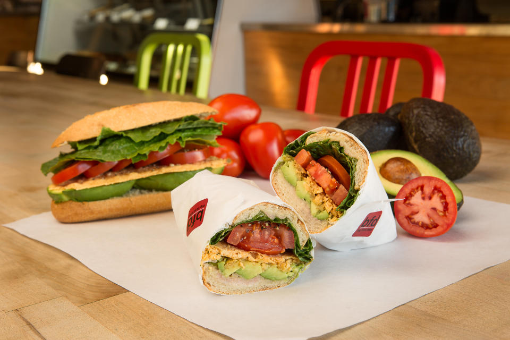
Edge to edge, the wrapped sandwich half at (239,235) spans 92 mm.
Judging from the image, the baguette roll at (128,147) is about 186 mm long.
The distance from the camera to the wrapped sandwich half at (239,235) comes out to 666 mm.
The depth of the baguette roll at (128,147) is 825 mm.
